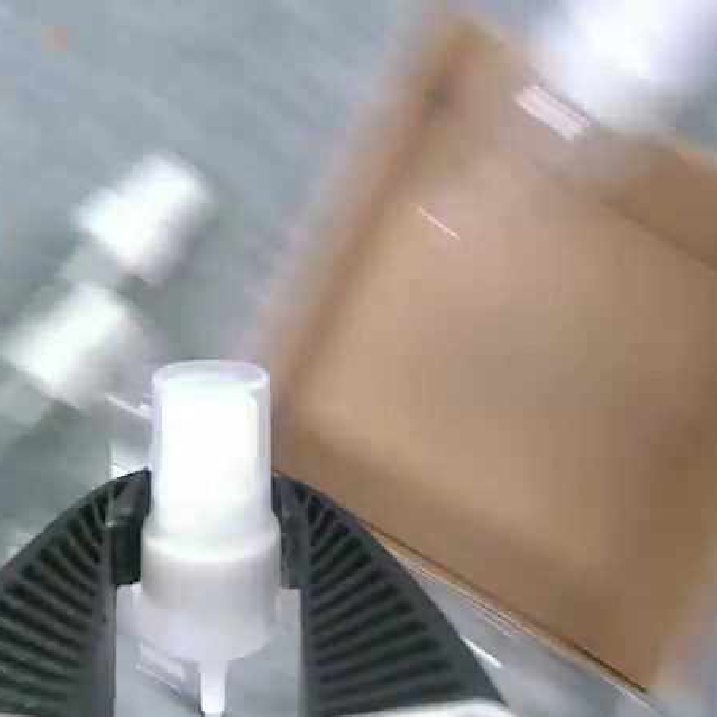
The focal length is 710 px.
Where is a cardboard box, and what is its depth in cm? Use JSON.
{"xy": [509, 364], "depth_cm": 30.4}
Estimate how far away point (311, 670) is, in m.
0.089
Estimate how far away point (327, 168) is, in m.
0.297
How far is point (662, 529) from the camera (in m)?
0.297
